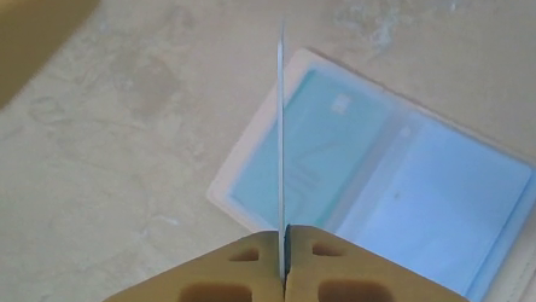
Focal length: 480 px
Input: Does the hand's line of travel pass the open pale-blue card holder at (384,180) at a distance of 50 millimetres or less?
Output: no
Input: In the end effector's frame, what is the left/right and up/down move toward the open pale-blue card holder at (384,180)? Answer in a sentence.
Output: Move 49 millimetres to the right and 82 millimetres down.
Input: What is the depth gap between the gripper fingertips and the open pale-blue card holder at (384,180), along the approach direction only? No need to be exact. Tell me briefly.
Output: The open pale-blue card holder at (384,180): 126 millimetres.
